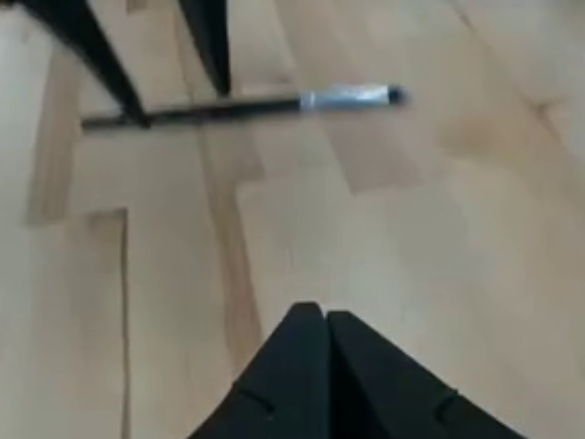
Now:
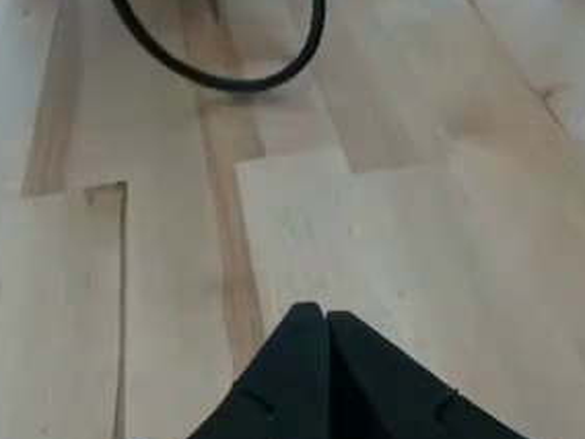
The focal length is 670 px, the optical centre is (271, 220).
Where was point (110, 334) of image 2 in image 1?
[114, 364]
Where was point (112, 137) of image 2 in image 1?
[112, 163]
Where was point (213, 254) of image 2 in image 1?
[214, 279]
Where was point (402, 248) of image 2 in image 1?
[402, 268]
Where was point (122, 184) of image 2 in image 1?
[123, 211]
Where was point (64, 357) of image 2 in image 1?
[70, 388]
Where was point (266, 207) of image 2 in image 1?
[266, 230]
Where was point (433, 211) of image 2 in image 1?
[432, 229]
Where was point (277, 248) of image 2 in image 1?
[278, 271]
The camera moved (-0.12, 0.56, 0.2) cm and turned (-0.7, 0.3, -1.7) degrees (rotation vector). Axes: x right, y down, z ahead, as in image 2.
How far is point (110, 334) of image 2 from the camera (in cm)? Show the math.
Same point in image 1: (114, 364)
Lens distortion: small
Without the rotation = (114, 364) rotated by (0.7, -0.3, 1.7) degrees = (107, 351)
Shift in y = 351 − 334 = 17 px
Pixels from centre = 351 − 220 = 131 px
Depth = (focal length × move down − pixels from centre × move ahead) ÷ shift = (670 × 0.56 − 131 × 0.2) ÷ 17 = (375.2 − 26.2) ÷ 17 = 349 ÷ 17 = 20.5 cm
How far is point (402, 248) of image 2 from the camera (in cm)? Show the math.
Same point in image 1: (402, 268)
Lens distortion: small
Without the rotation = (402, 268) rotated by (0.7, -0.3, 1.7) degrees = (397, 264)
Shift in y = 264 − 248 = 16 px
Pixels from centre = 264 − 220 = 44 px
Depth = (focal length × move down − pixels from centre × move ahead) ÷ shift = (670 × 0.56 − 44 × 0.2) ÷ 16 = (375.2 − 8.8) ÷ 16 = 366.4 ÷ 16 = 22.9 cm
